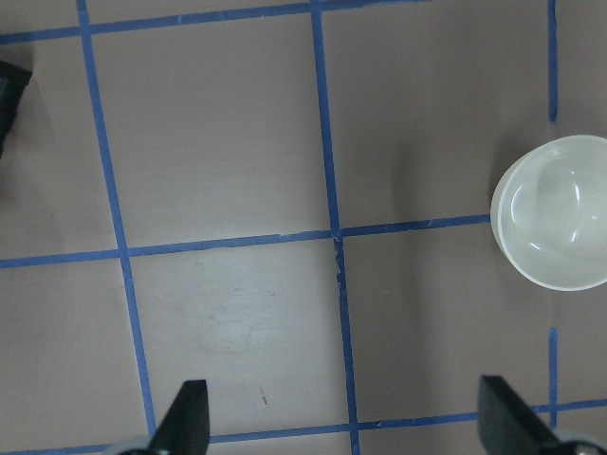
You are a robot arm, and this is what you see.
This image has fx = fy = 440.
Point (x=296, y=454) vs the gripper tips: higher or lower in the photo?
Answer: lower
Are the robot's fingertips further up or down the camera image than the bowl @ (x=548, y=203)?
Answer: down
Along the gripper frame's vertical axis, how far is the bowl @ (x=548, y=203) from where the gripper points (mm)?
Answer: 49 millimetres up
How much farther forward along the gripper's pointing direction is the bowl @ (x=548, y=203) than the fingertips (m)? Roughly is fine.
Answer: 0.33 metres
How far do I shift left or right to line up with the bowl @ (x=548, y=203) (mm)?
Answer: 253 millimetres to the right
